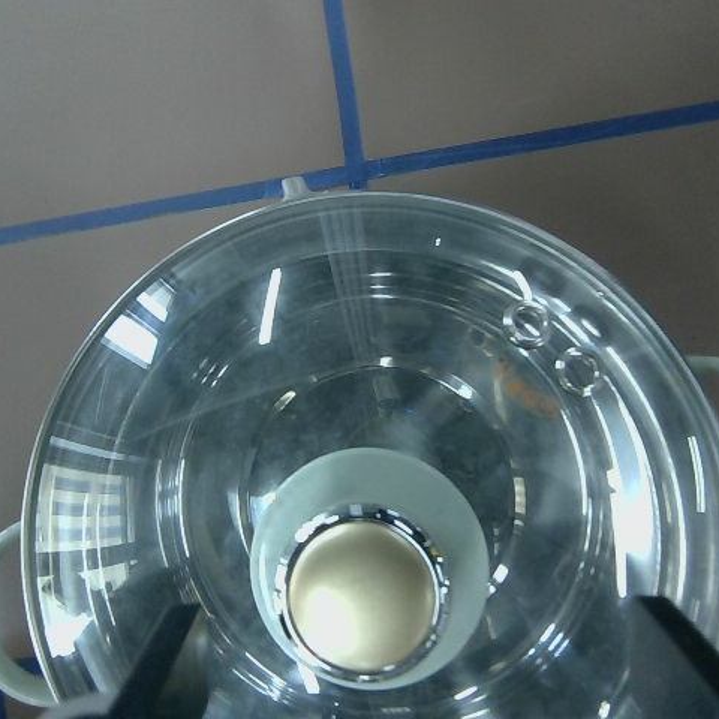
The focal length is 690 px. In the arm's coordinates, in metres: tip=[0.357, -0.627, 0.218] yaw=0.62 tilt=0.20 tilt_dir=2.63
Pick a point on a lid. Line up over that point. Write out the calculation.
Lid: at (427, 523)
Going straight down, the gripper lands at: (413, 606)
Gap right in the image ≈ 0.004 m
Gap up in the image ≈ 0.018 m
Image right, in the arm's axes = (cos(yaw), sin(yaw)) = (cos(0.62), sin(0.62)) = (0.814, 0.581)
Image up, in the arm's axes = (-sin(yaw), cos(yaw)) = (-0.581, 0.814)
Move = gap right × image right + gap up × image up = 0.004 × (0.814, 0.581) + 0.018 × (-0.581, 0.814) = (-0.007, 0.017) m
Target = tip + move = (0.357, -0.627) + (-0.007, 0.017) = (0.350, -0.610) m
Length of the move = √((-0.007)² + 0.017²) = 0.018 m
Lined up before the move (within 0.02 m)? 0.018 < 0.02, so yes
